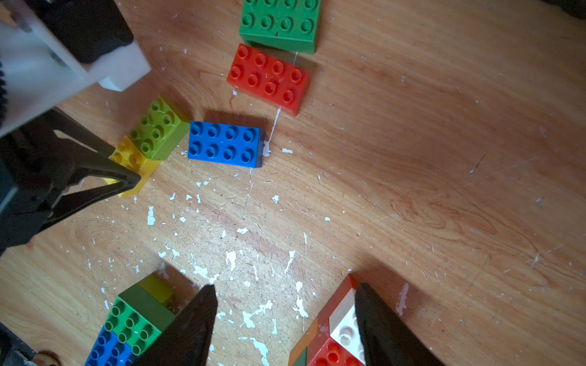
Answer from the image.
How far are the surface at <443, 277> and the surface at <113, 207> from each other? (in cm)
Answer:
~33.3 centimetres
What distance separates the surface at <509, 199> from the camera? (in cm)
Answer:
I'd estimate 16.3 centimetres.
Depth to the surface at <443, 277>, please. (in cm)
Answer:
Estimated at 17.4 centimetres.
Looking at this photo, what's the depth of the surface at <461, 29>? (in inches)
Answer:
It's about 6.4 inches away.
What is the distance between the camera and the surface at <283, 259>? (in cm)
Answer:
Maybe 19.8 centimetres.
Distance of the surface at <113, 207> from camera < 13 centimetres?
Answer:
no
